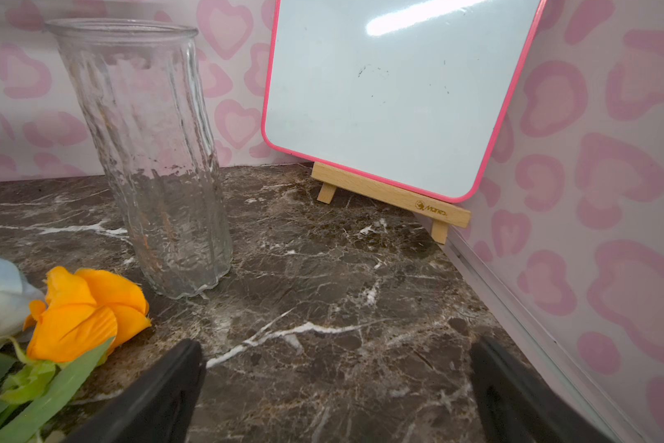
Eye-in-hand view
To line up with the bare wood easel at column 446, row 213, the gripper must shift right.
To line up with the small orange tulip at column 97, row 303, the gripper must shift left.
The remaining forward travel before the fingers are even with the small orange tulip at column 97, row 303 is 8 centimeters.
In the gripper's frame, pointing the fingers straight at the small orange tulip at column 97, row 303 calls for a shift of 17 centimeters left and 6 centimeters down.
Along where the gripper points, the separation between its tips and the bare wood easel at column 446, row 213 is 22 centimeters.
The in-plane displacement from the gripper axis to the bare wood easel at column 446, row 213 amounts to 13 centimeters right and 7 centimeters down.
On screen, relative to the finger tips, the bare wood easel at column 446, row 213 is higher.
